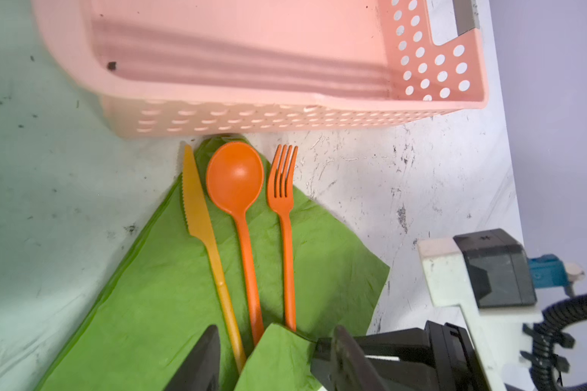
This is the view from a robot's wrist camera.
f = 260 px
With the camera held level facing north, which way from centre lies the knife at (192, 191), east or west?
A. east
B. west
B. west

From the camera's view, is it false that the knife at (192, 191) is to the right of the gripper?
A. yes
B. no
A. yes

